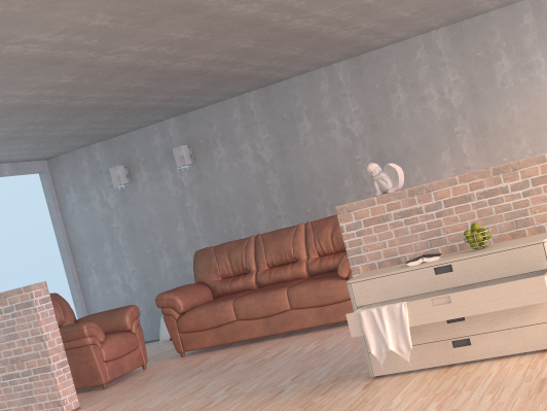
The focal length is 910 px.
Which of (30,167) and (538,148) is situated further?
(30,167)

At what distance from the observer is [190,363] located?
8.17m

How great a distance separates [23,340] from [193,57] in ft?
8.55

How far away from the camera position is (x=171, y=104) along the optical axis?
9.43m

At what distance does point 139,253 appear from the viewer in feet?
35.4

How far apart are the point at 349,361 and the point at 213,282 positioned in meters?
3.17

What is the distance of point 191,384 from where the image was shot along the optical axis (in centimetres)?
694

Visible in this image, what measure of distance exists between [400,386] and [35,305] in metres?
3.17

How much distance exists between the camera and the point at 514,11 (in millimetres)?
8953

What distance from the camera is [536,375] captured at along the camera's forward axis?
4.59m

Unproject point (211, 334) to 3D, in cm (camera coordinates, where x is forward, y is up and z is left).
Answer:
(854, -121, 59)

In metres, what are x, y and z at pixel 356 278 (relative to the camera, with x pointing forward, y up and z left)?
(5.51, -0.44, -0.50)

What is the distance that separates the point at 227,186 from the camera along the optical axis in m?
10.3

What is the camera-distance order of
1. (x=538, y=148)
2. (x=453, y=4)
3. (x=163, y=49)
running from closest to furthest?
(x=163, y=49) → (x=453, y=4) → (x=538, y=148)

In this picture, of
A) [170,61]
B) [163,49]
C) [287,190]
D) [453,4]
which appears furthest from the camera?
[287,190]

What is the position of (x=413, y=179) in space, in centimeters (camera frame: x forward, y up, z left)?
(946, 26, -143)

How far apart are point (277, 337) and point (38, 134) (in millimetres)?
3112

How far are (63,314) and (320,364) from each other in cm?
316

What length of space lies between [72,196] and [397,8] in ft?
16.8

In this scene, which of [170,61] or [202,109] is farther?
[202,109]

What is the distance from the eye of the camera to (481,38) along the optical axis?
9091 mm

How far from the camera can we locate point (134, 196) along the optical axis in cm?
1076

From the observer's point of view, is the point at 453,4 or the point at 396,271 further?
the point at 453,4
